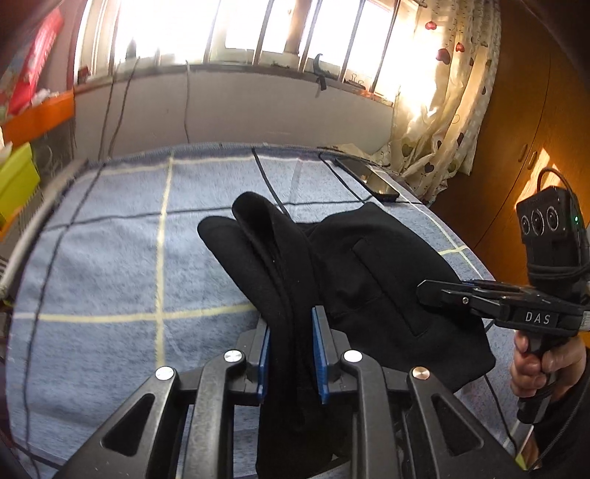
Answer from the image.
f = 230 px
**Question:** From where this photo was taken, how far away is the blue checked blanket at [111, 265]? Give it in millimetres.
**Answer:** 189 millimetres

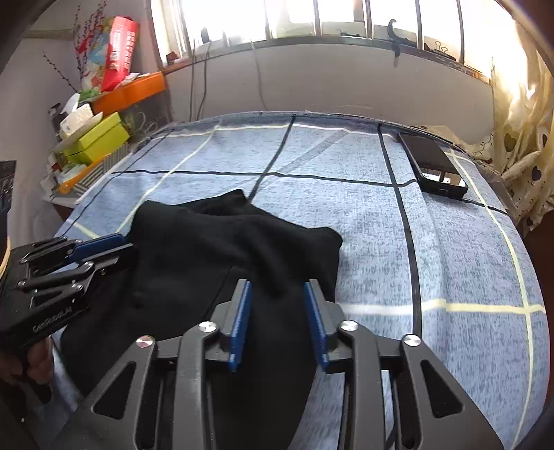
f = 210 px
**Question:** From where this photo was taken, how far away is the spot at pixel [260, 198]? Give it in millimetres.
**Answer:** 227 millimetres

